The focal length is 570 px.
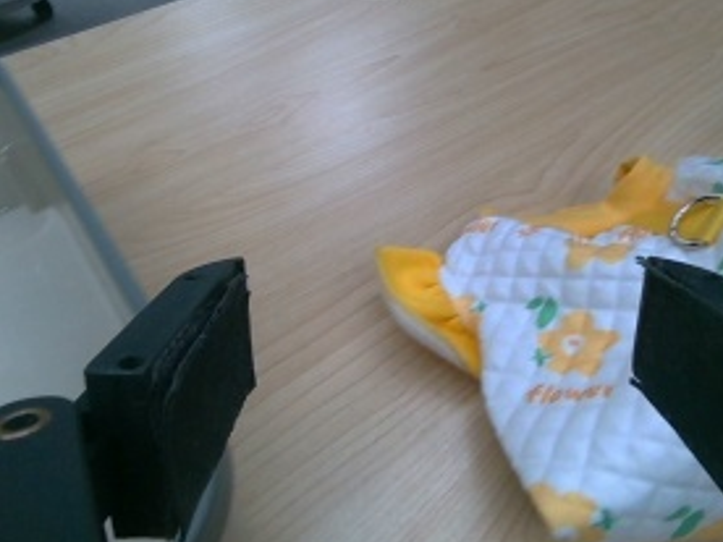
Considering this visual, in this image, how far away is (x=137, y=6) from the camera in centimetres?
160.1

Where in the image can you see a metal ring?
[698, 223]

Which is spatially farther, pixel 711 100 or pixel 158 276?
pixel 711 100

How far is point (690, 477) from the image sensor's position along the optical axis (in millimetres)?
170

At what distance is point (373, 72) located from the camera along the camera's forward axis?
0.396 meters

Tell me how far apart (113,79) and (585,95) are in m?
0.324

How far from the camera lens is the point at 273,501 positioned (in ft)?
0.699

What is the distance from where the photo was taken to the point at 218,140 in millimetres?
352

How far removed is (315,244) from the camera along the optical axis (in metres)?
0.293

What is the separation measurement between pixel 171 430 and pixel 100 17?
1798 mm

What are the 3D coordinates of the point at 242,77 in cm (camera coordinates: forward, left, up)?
(39.7, 8.3, 13.5)

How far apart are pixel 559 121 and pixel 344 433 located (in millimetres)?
241

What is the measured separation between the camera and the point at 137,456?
0.225 ft

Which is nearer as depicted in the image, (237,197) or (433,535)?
(433,535)

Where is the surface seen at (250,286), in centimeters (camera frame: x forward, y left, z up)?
(27.7, 5.3, -0.7)

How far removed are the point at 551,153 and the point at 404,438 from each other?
0.199 metres

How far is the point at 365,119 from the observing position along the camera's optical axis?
0.360 meters

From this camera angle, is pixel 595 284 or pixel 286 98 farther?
pixel 286 98
